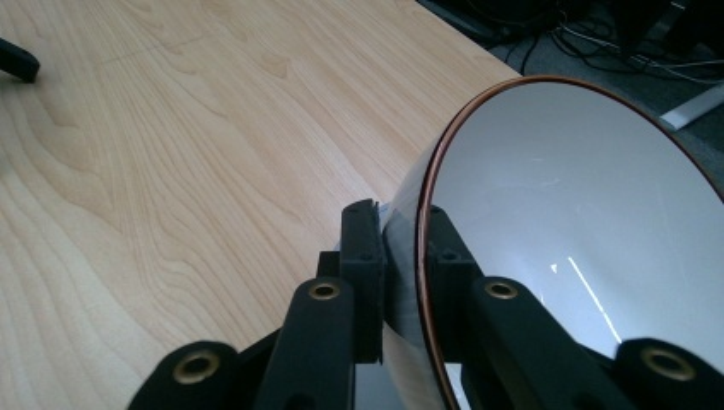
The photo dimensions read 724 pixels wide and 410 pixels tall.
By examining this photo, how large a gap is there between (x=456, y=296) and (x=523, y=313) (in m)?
0.015

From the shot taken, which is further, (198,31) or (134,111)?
(198,31)

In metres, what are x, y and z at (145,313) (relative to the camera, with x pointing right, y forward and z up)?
(-0.118, 0.202, -0.060)

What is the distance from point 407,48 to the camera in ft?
1.176

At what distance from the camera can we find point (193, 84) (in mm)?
310

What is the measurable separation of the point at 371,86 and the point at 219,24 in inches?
6.70

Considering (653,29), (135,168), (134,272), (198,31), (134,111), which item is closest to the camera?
(134,272)

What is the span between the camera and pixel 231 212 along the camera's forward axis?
0.793ft

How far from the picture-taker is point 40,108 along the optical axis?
0.286 meters

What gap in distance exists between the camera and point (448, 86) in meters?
0.330

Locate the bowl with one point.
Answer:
(581, 240)

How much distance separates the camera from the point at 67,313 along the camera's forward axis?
0.200 metres

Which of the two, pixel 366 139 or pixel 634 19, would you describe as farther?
pixel 634 19

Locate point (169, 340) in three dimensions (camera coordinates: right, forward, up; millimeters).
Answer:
(-101, 195, -72)

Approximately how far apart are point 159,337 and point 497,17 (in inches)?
67.38

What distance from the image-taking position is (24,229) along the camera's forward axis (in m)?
0.227

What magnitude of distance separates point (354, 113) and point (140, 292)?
0.196m

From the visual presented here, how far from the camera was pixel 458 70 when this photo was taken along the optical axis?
0.344 m
